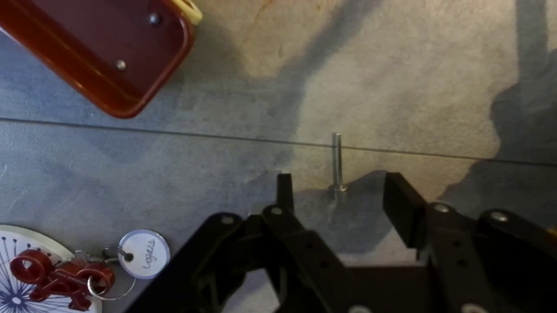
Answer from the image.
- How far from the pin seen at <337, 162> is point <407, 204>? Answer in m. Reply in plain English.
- Looks like 0.047 metres.
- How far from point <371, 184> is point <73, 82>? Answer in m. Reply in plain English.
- Looks like 0.147 metres.
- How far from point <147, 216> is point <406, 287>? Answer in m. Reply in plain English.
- Looks like 0.153 metres.
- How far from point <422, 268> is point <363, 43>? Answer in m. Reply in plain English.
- Looks like 0.104 metres.
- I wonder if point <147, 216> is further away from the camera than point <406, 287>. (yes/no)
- yes
